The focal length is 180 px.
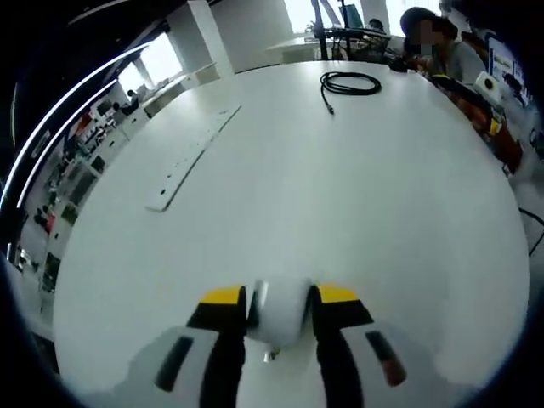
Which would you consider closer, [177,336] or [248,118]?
[177,336]

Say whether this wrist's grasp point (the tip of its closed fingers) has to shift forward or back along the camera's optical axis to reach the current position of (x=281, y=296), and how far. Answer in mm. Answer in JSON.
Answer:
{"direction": "back", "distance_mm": 34}

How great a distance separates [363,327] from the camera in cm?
5.6

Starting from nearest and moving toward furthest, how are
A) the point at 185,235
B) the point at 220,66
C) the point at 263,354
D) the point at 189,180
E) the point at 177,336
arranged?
the point at 177,336 < the point at 263,354 < the point at 185,235 < the point at 189,180 < the point at 220,66

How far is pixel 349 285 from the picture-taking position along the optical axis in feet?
0.406

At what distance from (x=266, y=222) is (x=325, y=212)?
0.192ft

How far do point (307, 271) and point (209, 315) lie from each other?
0.090 m

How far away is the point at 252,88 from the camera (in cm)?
43.8

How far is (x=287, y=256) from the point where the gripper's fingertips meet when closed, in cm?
3.0

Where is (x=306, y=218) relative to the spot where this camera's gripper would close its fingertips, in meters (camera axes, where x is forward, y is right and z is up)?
(0.044, 0.031, 0.036)

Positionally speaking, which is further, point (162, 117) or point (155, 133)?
point (162, 117)

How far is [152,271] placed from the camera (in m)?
0.169

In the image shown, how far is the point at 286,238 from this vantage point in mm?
161

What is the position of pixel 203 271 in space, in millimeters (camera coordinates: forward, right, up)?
(159, -72, -68)

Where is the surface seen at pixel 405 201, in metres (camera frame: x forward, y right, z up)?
(0.150, 0.133, 0.002)

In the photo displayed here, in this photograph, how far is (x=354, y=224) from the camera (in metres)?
0.152

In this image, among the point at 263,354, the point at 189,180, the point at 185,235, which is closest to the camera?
the point at 263,354

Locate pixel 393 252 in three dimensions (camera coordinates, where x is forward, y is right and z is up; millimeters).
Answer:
(127, 103, -43)

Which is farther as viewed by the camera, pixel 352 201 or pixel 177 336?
pixel 352 201

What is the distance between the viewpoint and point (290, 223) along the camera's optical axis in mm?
169

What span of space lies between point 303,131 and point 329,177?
0.328 feet

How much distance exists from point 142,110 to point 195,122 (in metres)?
2.258

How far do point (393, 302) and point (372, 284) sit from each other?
26 millimetres

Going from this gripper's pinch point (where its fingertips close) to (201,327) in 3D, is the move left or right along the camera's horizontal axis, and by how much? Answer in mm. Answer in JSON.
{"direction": "left", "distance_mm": 31}

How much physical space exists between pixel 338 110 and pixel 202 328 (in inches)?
13.09

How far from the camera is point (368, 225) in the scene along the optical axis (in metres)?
0.148

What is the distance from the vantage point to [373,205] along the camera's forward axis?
0.158m
